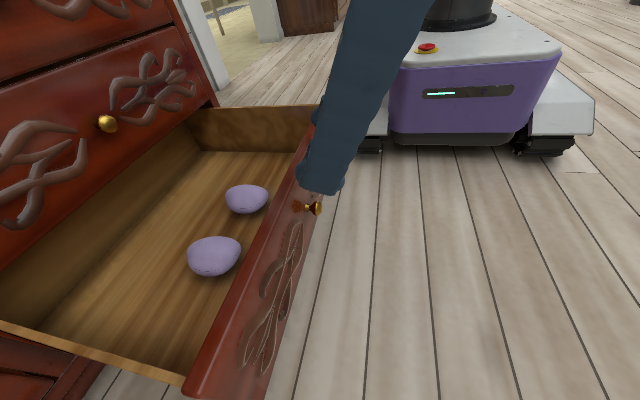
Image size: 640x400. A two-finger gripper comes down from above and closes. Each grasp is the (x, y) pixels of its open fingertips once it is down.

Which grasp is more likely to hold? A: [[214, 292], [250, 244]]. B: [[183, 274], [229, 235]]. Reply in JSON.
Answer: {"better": "B", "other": "slips"}

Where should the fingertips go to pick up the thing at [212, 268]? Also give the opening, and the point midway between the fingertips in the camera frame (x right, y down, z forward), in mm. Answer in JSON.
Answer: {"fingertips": [[196, 283], [233, 238]], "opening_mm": 87, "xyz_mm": [-168, 96, 383]}

